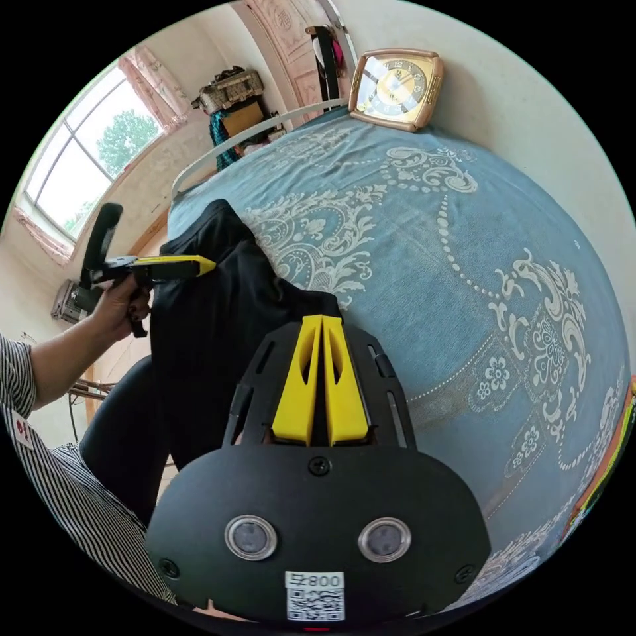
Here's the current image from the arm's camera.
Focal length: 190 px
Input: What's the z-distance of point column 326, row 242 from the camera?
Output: About 0.273 meters from the camera.
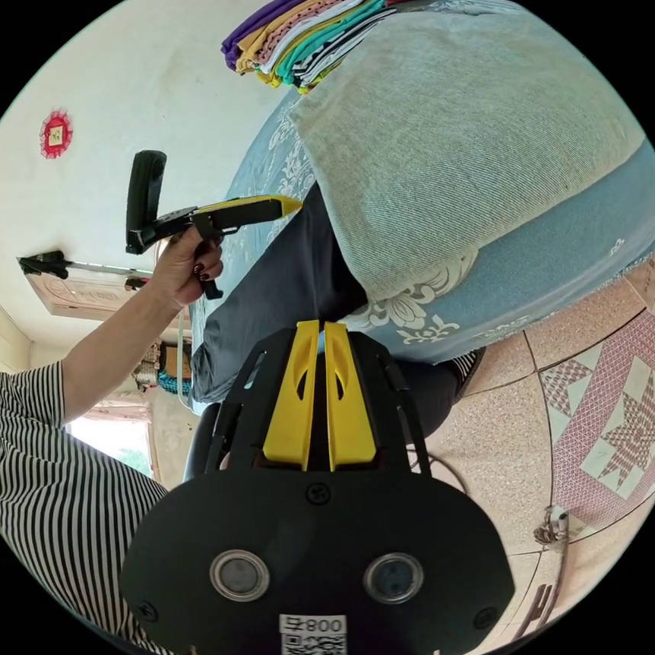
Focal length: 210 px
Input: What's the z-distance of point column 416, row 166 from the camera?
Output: About 0.101 meters from the camera.
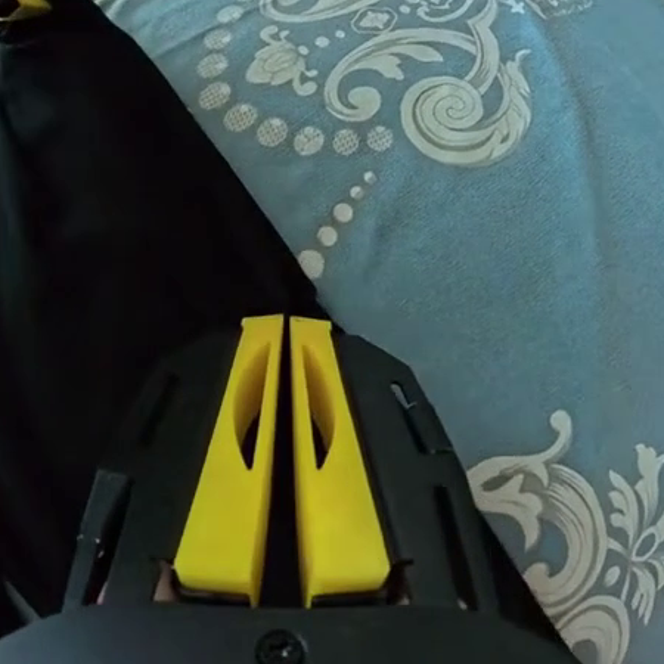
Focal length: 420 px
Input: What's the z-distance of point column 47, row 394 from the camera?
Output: About 0.203 meters from the camera.
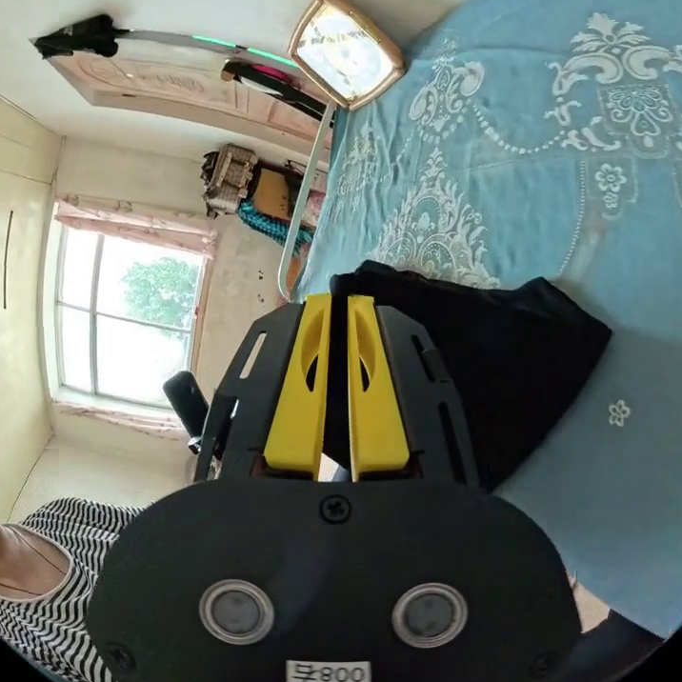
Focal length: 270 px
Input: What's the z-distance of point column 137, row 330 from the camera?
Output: About 3.015 meters from the camera.
